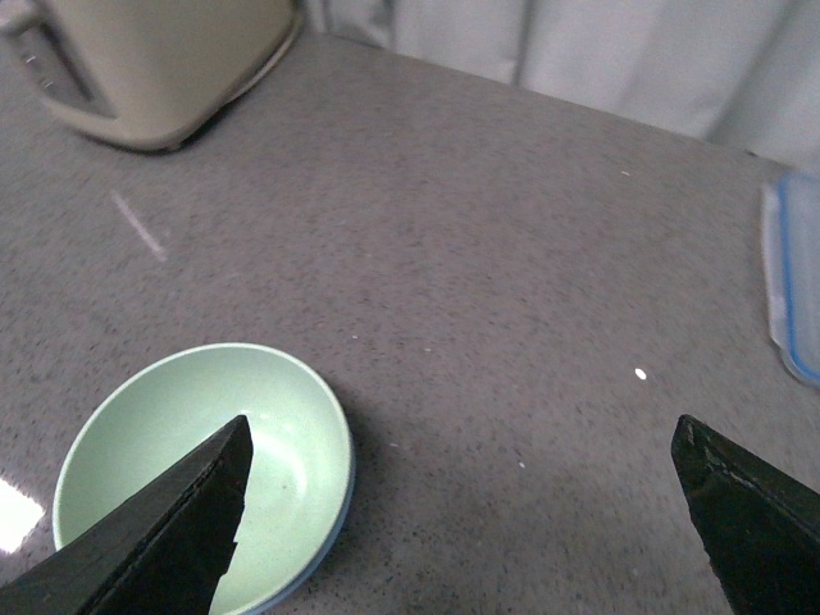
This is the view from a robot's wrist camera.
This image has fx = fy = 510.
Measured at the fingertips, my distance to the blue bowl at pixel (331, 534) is 15.6 centimetres.
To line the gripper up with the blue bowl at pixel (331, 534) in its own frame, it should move 4.4 centimetres left and 13.1 centimetres down.
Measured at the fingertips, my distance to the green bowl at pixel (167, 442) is 24.4 centimetres.
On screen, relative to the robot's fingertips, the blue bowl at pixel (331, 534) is lower.
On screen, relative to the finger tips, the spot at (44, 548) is lower.
